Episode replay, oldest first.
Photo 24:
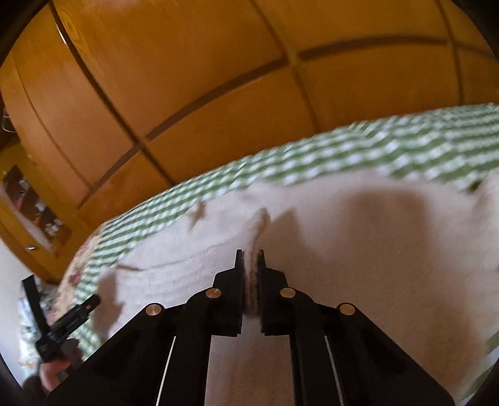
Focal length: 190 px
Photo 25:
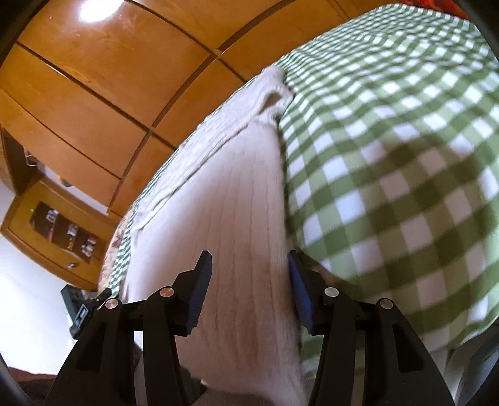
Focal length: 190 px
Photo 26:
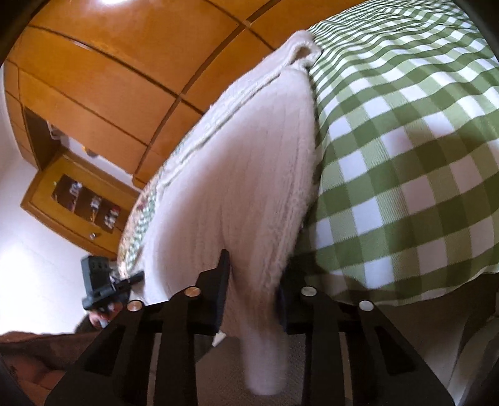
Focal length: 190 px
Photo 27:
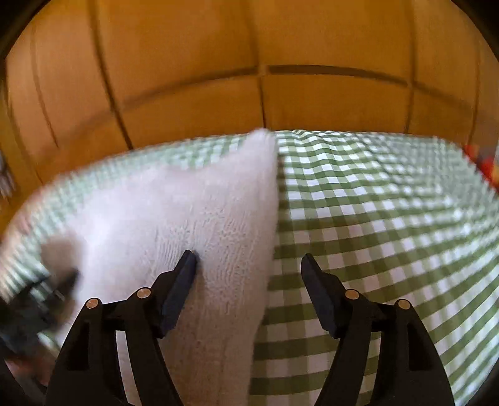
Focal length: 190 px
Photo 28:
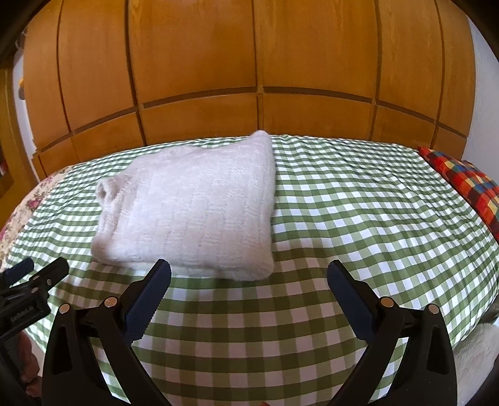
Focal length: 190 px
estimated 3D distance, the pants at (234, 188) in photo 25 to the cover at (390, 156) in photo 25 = 6 inches.
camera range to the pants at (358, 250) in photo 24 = 5 inches.
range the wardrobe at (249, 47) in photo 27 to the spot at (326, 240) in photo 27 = 15 inches.
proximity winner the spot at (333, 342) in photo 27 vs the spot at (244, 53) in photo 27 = The spot at (333, 342) in photo 27.
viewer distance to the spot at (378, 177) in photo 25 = 4 inches.
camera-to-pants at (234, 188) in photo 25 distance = 8 inches.
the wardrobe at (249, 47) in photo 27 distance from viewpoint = 11 inches.
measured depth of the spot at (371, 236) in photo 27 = 6 inches.
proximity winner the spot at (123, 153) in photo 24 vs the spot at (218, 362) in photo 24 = The spot at (218, 362) in photo 24.
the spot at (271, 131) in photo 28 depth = 22 inches.
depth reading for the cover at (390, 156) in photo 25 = 4 inches.
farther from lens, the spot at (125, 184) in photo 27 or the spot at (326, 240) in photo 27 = The spot at (125, 184) in photo 27.
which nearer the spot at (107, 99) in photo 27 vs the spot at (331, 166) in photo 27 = The spot at (331, 166) in photo 27.
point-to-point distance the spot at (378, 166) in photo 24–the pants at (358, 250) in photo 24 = 4 inches.
